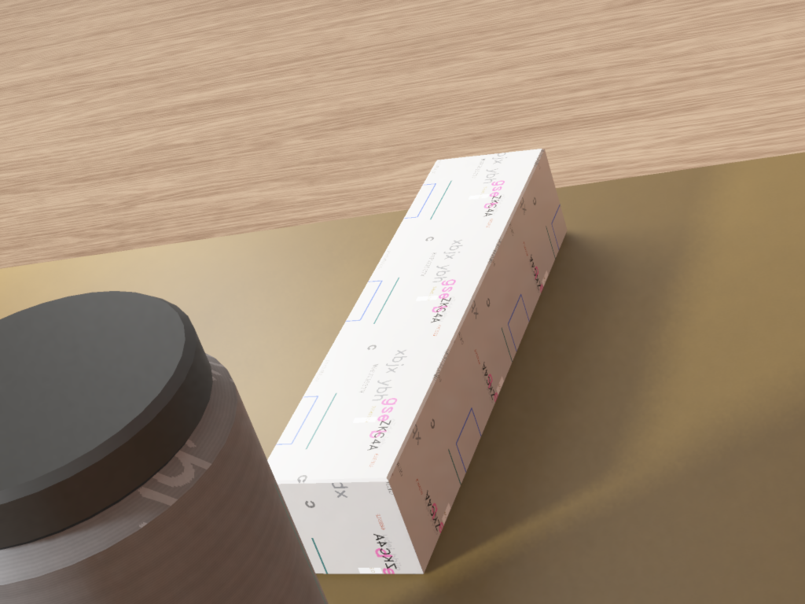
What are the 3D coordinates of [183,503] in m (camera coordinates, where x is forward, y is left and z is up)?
(0.358, 0.048, -0.044)

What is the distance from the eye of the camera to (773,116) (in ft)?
6.804

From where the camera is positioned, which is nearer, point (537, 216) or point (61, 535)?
point (61, 535)

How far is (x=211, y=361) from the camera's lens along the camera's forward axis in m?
0.398

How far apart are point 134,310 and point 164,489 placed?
55 millimetres

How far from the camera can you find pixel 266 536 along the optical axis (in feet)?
1.262

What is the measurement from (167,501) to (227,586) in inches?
1.14

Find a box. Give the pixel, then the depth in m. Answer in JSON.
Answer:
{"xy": [420, 366], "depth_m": 0.536}

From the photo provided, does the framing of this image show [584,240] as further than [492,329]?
Yes

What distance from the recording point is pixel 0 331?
40.4 cm

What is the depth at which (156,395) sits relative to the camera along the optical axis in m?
0.357

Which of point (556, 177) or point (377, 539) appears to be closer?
point (377, 539)

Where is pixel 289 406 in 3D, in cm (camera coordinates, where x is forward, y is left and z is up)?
(61.4, 4.3, -3.9)

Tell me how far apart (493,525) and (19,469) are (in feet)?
0.683

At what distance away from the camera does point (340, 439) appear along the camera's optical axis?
51.5 centimetres

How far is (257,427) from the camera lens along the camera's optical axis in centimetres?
60.8

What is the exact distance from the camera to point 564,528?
0.509 meters

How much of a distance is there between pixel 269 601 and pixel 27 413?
0.237ft
